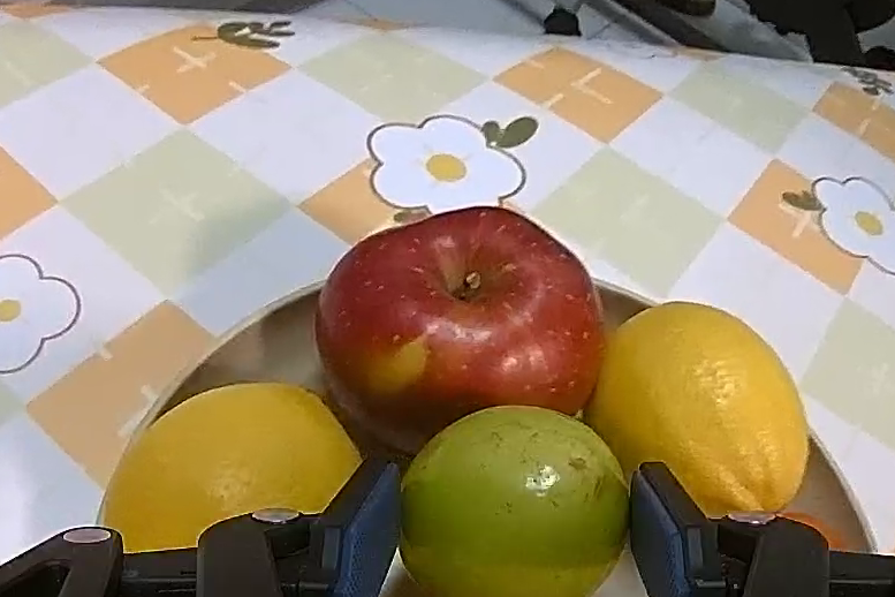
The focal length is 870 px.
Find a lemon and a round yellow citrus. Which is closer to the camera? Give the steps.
Lemon: pixel (697, 393), depth: about 19.5 cm
Round yellow citrus: pixel (255, 445), depth: about 15.9 cm
Compare the depths: 15.9 < 19.5
Closer: round yellow citrus
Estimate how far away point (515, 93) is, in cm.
34.2
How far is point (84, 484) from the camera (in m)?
0.198
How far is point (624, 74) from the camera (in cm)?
37.1
